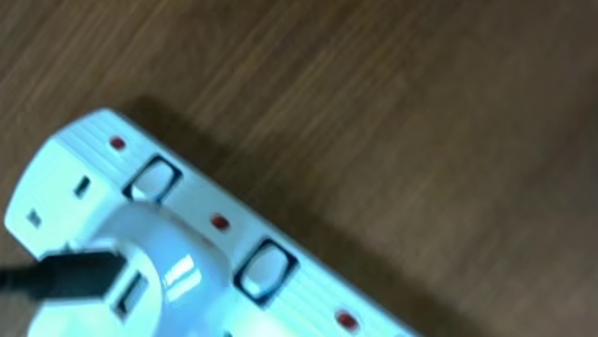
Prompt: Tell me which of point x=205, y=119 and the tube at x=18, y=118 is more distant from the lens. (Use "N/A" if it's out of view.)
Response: N/A

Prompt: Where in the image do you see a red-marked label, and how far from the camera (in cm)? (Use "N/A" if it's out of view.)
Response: N/A

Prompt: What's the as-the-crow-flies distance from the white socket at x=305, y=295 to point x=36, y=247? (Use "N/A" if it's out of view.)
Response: 10.8 cm

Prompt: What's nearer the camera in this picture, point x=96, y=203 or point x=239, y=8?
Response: point x=96, y=203

